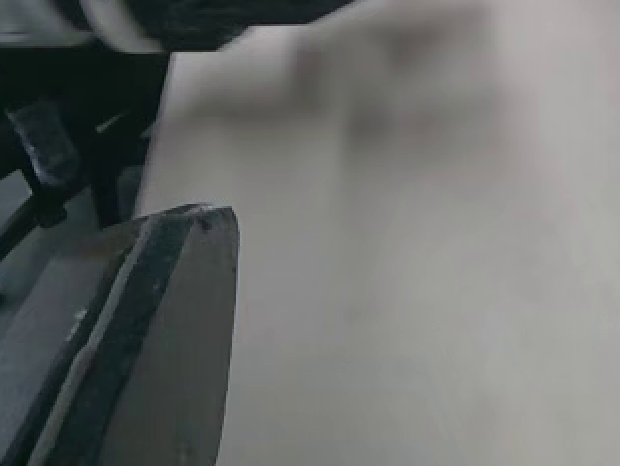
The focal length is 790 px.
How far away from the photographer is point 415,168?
0.887 ft

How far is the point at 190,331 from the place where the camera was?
0.271ft

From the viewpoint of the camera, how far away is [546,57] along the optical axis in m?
0.287

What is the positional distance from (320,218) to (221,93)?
10.6 centimetres

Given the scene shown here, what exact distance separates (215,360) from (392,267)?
0.155 m

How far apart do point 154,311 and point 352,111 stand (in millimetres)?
242

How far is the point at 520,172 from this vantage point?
0.250 m

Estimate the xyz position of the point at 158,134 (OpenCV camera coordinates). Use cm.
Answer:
(-6.4, -4.3, 34.6)

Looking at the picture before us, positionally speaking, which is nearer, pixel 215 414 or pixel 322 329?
pixel 215 414

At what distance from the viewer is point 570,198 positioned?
23.4 cm

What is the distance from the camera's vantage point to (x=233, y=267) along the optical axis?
0.102 meters

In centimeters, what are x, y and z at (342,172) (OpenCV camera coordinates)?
(1.2, -2.2, 28.3)

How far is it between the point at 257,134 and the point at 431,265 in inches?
4.35

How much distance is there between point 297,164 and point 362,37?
8.2cm

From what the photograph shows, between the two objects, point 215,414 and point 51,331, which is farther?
point 215,414

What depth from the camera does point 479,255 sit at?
23.3cm

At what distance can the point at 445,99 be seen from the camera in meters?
0.291

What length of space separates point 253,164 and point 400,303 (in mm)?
99

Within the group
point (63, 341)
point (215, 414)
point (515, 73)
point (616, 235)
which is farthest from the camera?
point (515, 73)

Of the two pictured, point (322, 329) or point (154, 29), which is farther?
point (154, 29)

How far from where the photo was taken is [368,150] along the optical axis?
28.7 centimetres

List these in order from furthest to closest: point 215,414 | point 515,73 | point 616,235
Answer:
1. point 515,73
2. point 616,235
3. point 215,414

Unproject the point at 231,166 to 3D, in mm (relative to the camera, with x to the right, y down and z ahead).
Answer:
(-30, -26, 309)
